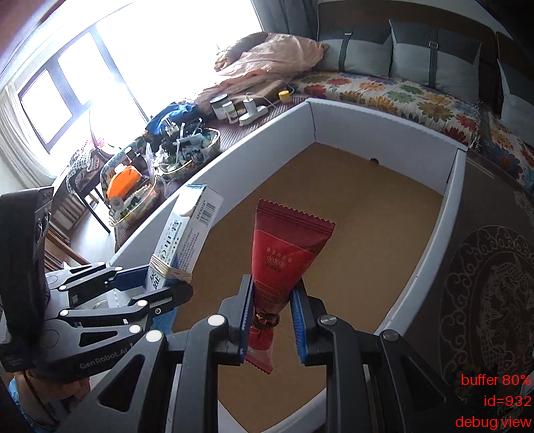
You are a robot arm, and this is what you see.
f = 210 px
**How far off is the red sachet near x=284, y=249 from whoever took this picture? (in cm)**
10.1

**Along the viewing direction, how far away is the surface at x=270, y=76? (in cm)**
87.2

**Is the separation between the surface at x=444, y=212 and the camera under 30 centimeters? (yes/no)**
yes

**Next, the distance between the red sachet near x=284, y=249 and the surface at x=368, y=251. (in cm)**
19.0

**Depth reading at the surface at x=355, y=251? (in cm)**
25.2

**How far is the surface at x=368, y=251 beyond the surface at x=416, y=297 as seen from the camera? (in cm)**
13.2

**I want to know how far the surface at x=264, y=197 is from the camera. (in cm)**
35.4

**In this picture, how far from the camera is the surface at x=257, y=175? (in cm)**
35.9

